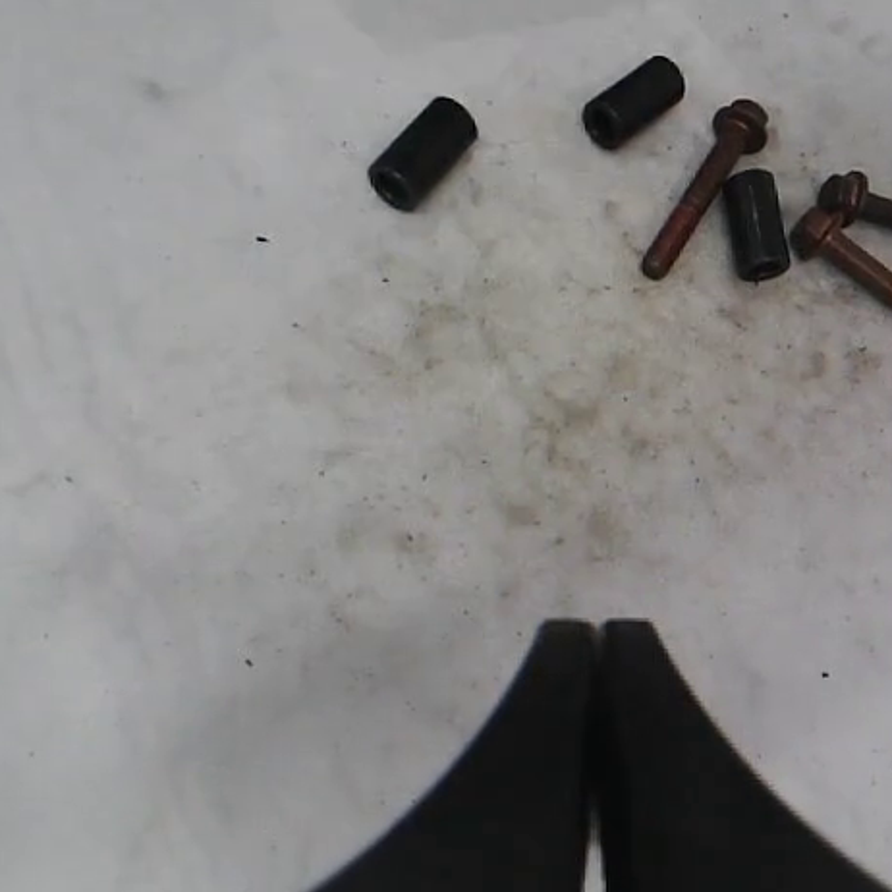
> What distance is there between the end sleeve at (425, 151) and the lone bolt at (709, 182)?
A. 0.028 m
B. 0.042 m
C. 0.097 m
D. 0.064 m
C
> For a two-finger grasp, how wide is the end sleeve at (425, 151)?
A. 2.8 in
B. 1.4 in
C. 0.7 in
C
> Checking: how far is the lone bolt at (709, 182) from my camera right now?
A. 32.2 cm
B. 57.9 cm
A
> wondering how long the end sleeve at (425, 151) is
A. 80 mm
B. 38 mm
B
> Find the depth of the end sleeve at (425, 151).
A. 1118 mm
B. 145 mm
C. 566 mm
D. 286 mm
D
